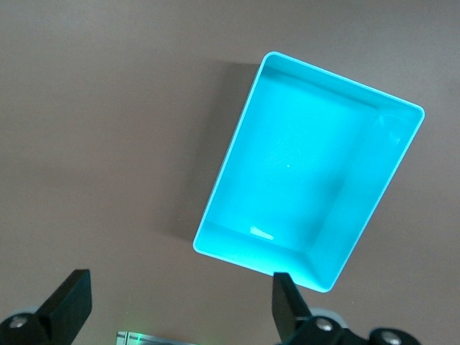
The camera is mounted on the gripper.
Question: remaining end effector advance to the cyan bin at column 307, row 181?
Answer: 39.7 cm in the pointing direction.

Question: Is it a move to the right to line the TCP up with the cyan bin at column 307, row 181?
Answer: Yes

